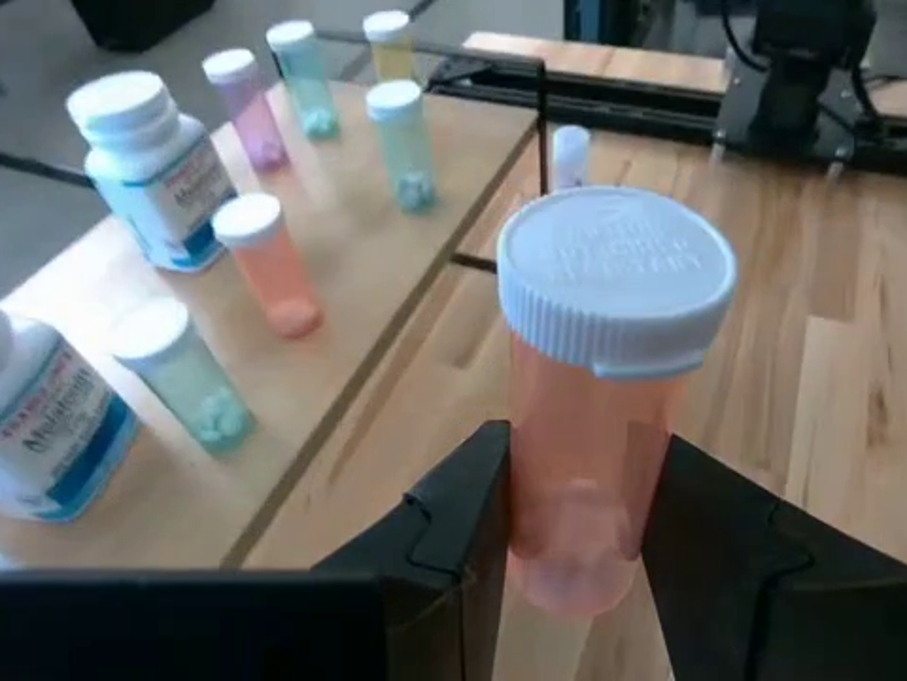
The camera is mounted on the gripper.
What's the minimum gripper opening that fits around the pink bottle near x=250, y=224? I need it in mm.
23

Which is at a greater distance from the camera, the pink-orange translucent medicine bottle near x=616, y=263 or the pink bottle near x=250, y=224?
pink bottle

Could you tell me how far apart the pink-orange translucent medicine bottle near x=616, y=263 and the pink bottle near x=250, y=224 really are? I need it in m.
0.20

